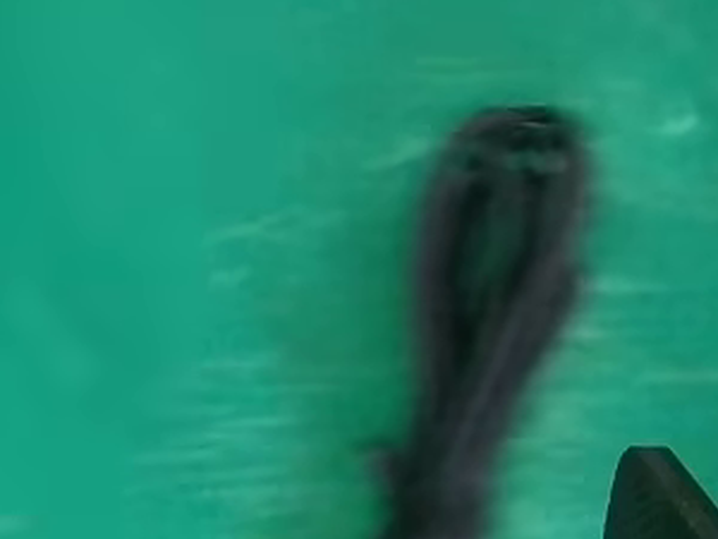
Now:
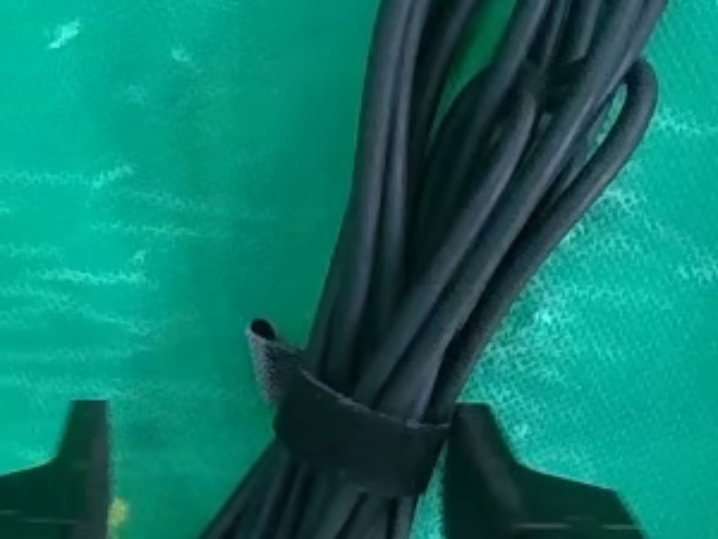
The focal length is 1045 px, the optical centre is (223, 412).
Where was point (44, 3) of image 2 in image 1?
[214, 260]
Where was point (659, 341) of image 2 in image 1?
[631, 426]
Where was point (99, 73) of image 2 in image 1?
[251, 296]
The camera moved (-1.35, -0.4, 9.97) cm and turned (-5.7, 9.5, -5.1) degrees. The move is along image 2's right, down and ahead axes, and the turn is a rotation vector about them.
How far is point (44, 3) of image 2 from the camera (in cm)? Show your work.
Match in image 1: (214, 260)
Lens distortion: small
Without the rotation = (214, 260) rotated by (5.7, -9.5, 5.1) degrees = (56, 141)
Parallax in y = 141 - 3 = 138 px
Pixels from centre = 141 - 412 = -271 px
Depth = (focal length · move down - pixels from centre · move ahead) / parallax = (1045 · (-0.4) - (-271) · 9.97) / 138 = (-418 - (-2701.87)) / 138 = 2283.87 / 138 = 16.5 cm
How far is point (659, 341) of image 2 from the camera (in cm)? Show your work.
Match in image 1: (631, 426)
Lens distortion: small
Without the rotation = (631, 426) rotated by (5.7, -9.5, 5.1) degrees = (444, 351)
Parallax in x = 444 - 659 = -215 px
Pixels from centre = 444 - 223 = 221 px
Depth = (focal length · move right - pixels from centre · move ahead) / parallax = (1045 · (-1.35) - 221 · 9.97) / (-215) = (-1410.75 - 2203.37) / (-215) = -3614.12 / (-215) = 16.8 cm
